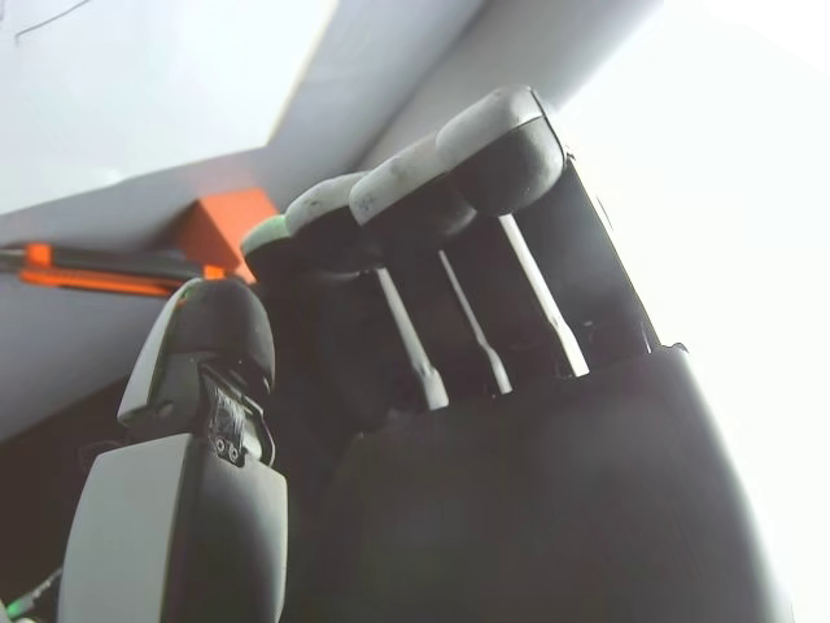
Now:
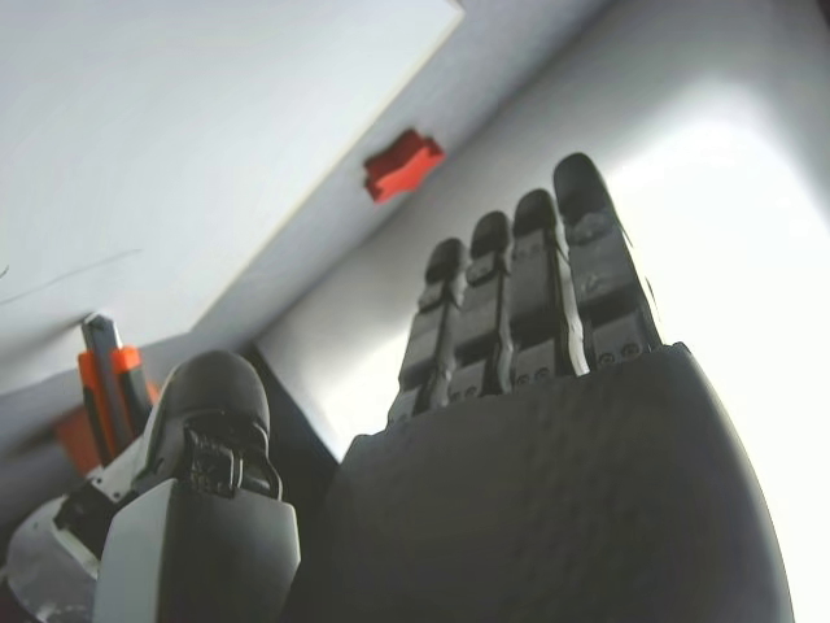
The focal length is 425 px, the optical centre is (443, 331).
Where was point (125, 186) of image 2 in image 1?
out of view
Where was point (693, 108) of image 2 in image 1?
out of view
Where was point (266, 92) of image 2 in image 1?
out of view
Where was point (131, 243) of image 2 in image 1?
out of view
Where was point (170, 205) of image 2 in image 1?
out of view
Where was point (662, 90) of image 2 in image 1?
out of view
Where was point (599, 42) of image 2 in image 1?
out of view
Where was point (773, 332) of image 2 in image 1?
out of view
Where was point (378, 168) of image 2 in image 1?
out of view
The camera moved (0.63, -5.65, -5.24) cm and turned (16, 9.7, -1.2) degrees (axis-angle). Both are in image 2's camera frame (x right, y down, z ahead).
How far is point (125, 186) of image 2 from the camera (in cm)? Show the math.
Same point in image 1: out of view, so can't triangulate
Depth ≈ 15.7 cm
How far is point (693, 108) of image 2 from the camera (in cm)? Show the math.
Same point in image 1: out of view, so can't triangulate
Depth ≈ 32.2 cm
